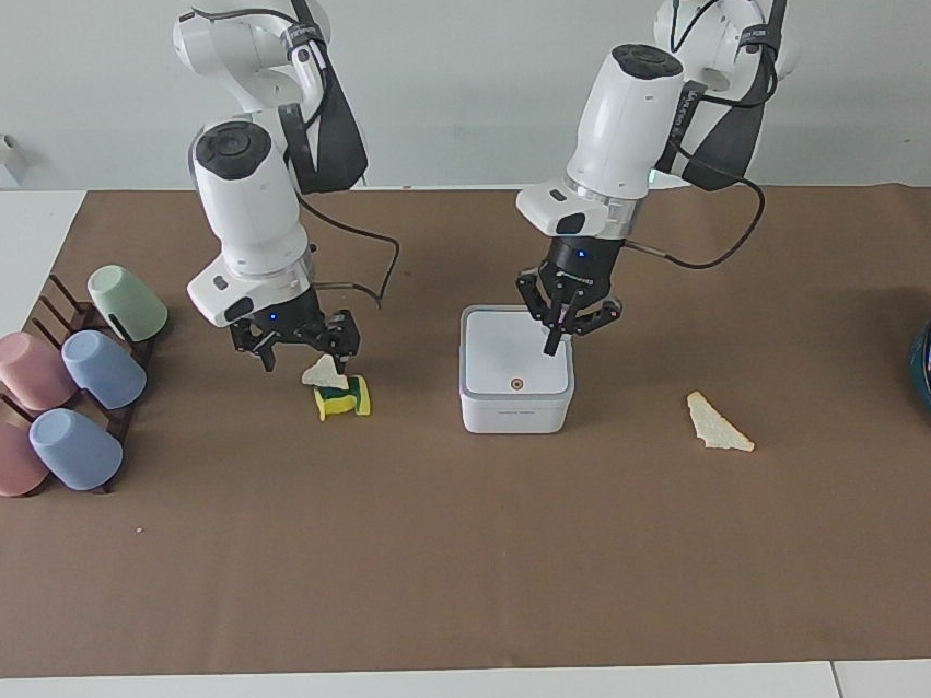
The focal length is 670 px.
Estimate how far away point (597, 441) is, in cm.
95.3
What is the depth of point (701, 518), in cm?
89.1
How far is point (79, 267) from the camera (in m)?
1.109
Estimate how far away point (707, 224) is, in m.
1.199
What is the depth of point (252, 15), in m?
0.743
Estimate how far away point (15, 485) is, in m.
0.856
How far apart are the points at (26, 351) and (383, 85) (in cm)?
116.0
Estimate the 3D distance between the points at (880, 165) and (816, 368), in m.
1.412
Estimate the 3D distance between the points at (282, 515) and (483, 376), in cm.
32.1
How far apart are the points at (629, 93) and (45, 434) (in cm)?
77.3
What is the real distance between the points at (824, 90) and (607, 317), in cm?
148.1
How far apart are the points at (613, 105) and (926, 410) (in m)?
0.716
